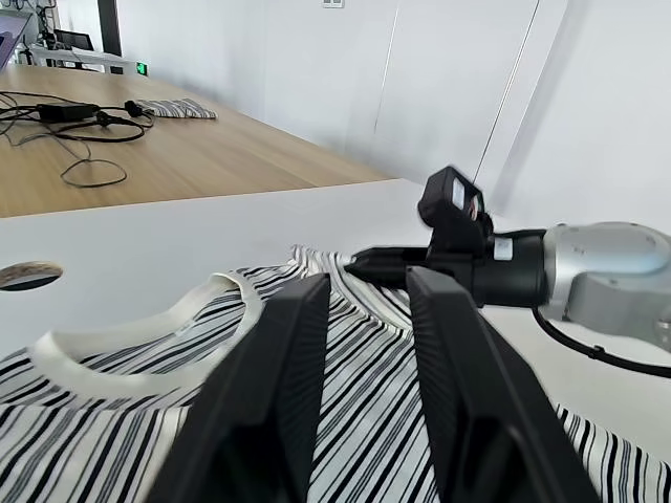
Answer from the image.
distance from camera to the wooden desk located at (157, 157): 62.6 centimetres.
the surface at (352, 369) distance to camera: 27.8 centimetres.
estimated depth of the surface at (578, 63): 78.4 centimetres.
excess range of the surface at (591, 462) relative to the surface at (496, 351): 18.8 centimetres.
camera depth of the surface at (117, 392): 21.1 centimetres.
